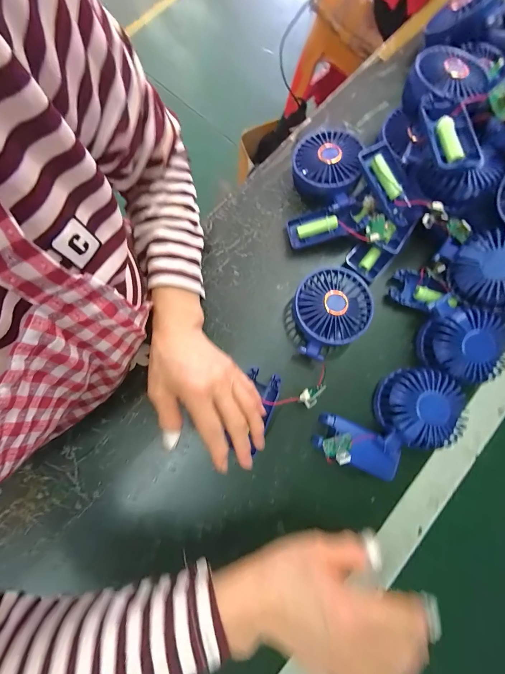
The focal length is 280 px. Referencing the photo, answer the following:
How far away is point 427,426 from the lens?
0.285 metres

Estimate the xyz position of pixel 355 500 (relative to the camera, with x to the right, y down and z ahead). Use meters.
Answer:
(0.115, 0.183, 0.310)

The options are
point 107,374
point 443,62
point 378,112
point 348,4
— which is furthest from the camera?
point 348,4

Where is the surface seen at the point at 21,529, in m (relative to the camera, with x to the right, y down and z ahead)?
(-0.245, 0.204, 0.295)

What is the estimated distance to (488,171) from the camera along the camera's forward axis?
29.7 cm

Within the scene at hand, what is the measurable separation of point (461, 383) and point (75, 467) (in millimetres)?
430

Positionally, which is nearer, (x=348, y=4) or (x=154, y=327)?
(x=154, y=327)

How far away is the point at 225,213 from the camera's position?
37.3 cm

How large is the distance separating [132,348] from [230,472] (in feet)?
0.585

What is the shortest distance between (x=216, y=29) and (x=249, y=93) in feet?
1.130

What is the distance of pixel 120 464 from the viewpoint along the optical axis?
309 mm

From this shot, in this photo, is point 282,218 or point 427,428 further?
point 282,218

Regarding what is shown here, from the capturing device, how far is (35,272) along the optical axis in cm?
14.6

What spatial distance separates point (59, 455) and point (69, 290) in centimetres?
24.2

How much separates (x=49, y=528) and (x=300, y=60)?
1.269 meters

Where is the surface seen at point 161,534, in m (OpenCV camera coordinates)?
(-0.098, 0.213, 0.300)

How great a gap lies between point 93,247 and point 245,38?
1797 millimetres

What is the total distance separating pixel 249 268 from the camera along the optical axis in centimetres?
35.9

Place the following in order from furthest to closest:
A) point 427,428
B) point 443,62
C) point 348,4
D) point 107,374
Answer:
point 348,4 > point 443,62 > point 427,428 > point 107,374

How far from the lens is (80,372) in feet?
0.710

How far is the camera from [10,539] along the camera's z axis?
294mm

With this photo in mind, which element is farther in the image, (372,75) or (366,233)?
(372,75)

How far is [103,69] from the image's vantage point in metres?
0.167
